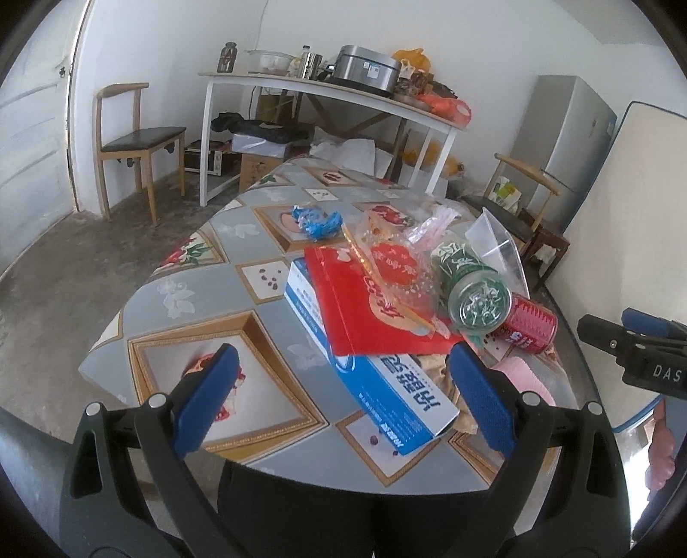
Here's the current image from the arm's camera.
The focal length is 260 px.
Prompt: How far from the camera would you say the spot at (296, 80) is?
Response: about 83.8 centimetres

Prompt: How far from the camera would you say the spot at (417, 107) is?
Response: about 88.0 centimetres

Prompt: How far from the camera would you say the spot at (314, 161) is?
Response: about 72.6 centimetres

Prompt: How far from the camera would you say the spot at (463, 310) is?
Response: about 24.4 centimetres

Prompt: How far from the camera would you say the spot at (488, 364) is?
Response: about 27.3 centimetres

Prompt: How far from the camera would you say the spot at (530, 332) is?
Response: about 27.1 centimetres

